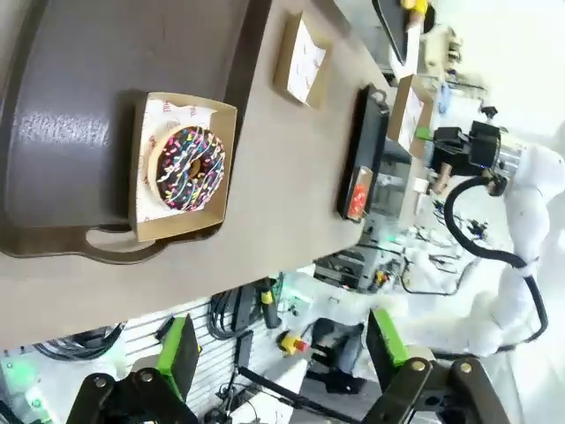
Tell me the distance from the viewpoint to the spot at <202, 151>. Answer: The spot at <202, 151> is at a depth of 12.7 inches.
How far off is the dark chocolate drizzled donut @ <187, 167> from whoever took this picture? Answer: The depth of the dark chocolate drizzled donut @ <187, 167> is 12.3 inches.
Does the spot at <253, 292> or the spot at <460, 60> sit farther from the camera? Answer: In this photo, of the spot at <253, 292> and the spot at <460, 60>, the more distant one is the spot at <460, 60>.
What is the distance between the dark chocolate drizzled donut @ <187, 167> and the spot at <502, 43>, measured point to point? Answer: The actual distance between the dark chocolate drizzled donut @ <187, 167> and the spot at <502, 43> is close to 187.7 inches.
